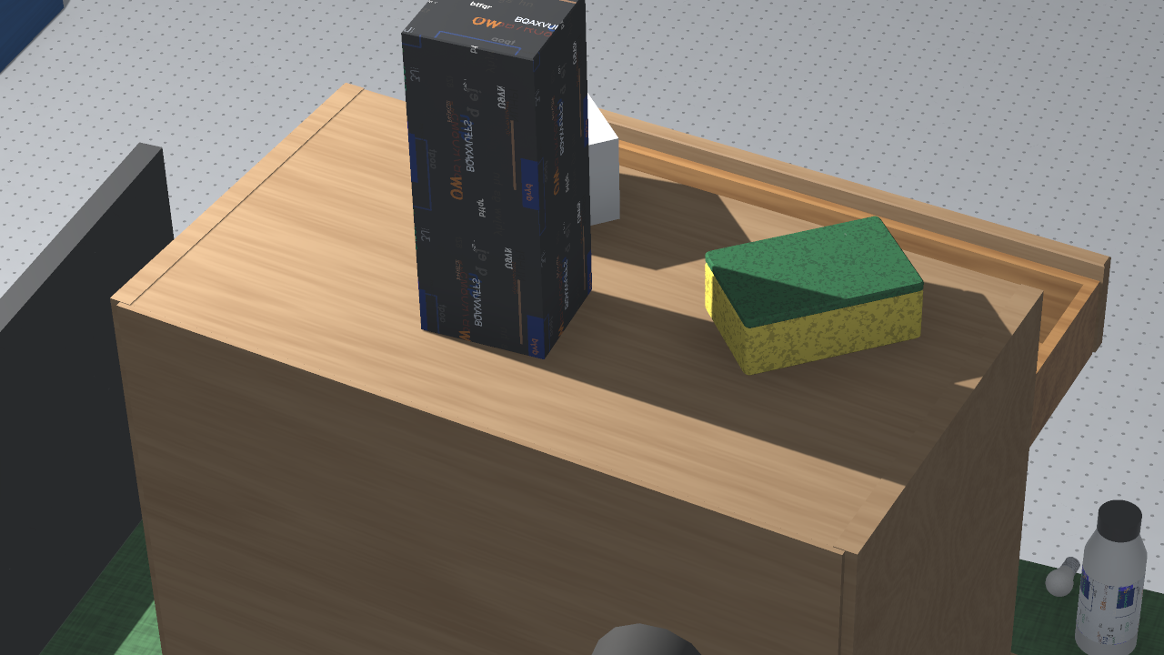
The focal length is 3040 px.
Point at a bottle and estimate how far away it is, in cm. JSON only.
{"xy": [1112, 582], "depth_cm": 211.0}
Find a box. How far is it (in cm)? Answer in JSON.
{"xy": [499, 168], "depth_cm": 163.5}
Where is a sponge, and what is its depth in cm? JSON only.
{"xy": [813, 295], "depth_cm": 168.2}
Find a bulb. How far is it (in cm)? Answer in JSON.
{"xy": [1062, 578], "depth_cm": 219.5}
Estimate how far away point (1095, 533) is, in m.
2.113
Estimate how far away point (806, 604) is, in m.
1.607
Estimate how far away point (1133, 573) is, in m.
2.107
